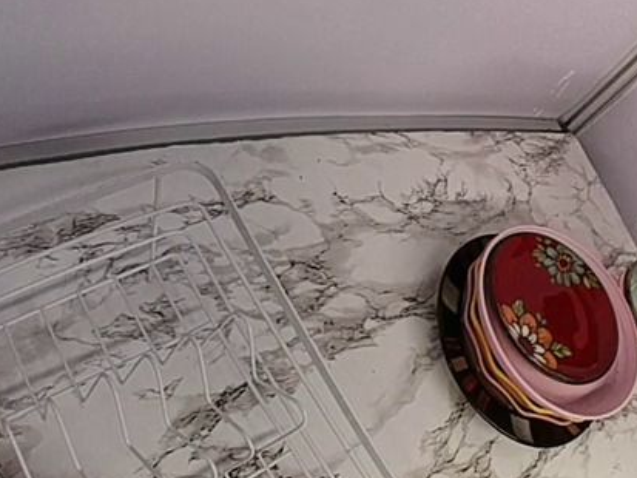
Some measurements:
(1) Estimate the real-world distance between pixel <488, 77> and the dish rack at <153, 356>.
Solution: ~50.2 cm
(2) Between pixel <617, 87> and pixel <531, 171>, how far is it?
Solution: ~22.8 cm
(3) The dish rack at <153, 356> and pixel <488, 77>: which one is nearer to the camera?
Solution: The dish rack at <153, 356>
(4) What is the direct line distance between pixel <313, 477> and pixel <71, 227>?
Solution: ~27.2 cm
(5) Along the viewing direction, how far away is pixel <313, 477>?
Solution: ~36.0 cm
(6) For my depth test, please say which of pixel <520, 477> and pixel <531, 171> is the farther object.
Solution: Pixel <531, 171>
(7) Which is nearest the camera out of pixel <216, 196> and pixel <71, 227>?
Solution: Pixel <71, 227>
